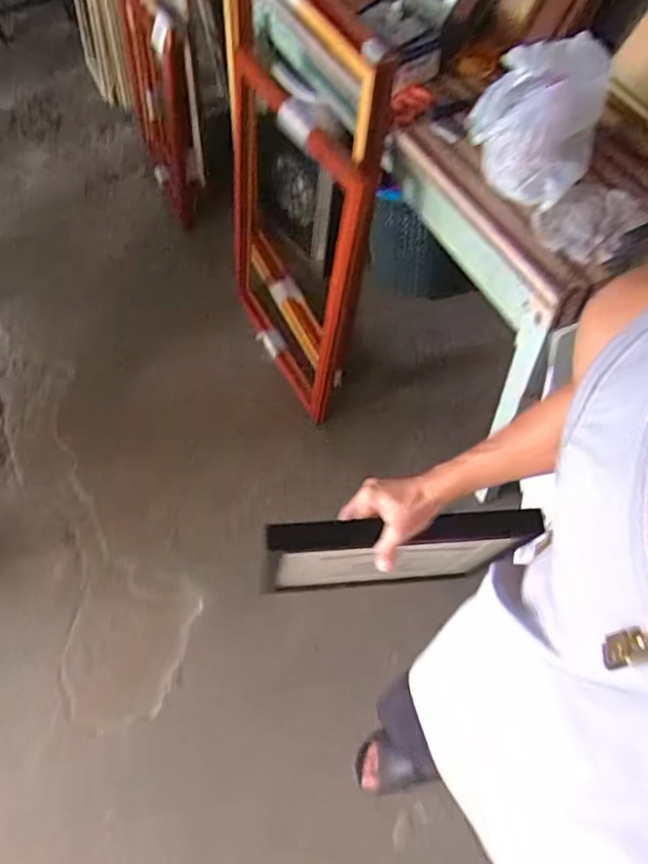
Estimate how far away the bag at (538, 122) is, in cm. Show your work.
Edge pixels: (543, 40), (543, 212)
True size ≈ 26.0 cm
Apparent size = 212 - 40 = 172 px
Focal length ≈ 580 px
Distance = focal length × true size / apparent size = 580 × 26.0 / 172 = 87.7 cm
